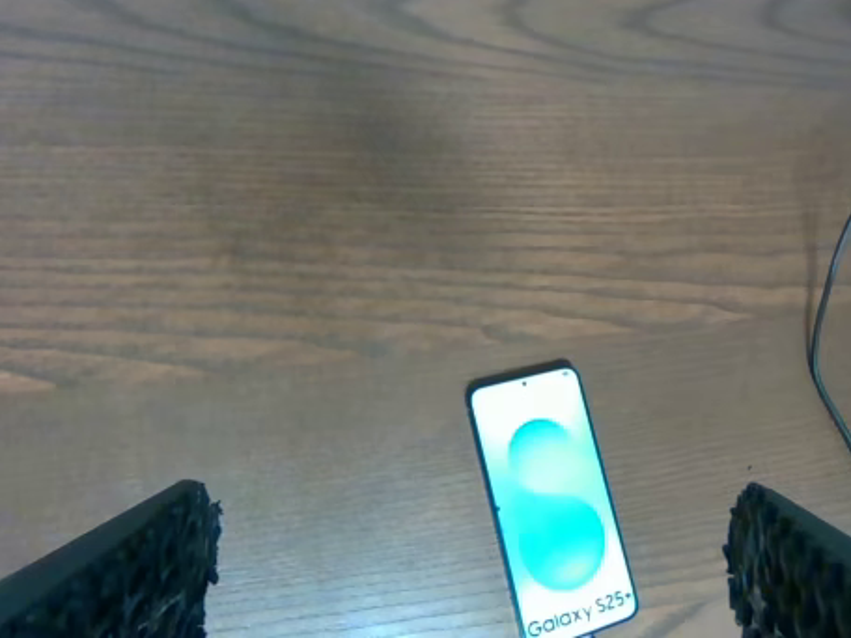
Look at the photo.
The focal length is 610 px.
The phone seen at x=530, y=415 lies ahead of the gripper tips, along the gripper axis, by 238 mm.
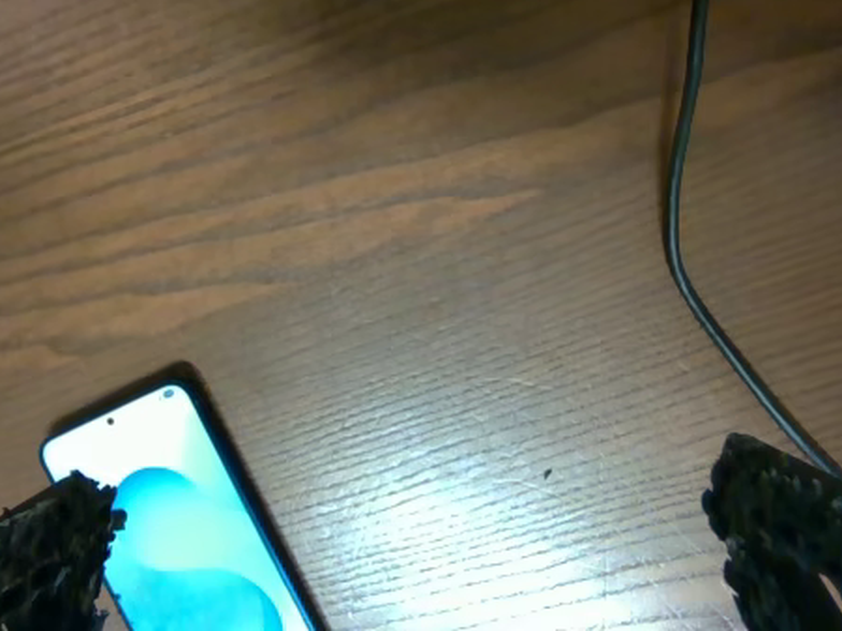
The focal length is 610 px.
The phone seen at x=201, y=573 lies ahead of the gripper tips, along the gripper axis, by 105 mm.
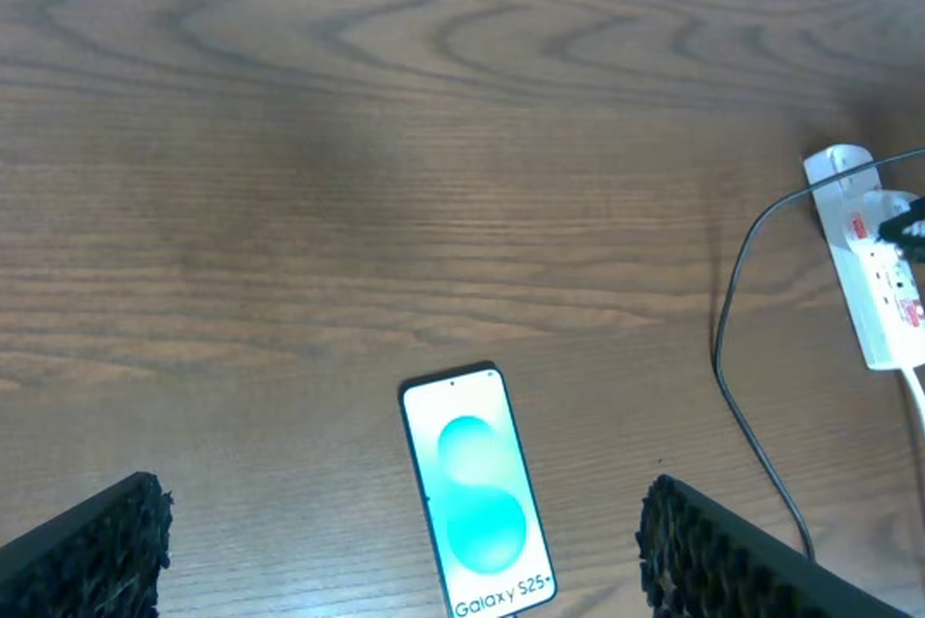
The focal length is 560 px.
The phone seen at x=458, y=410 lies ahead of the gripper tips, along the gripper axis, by 239 mm.
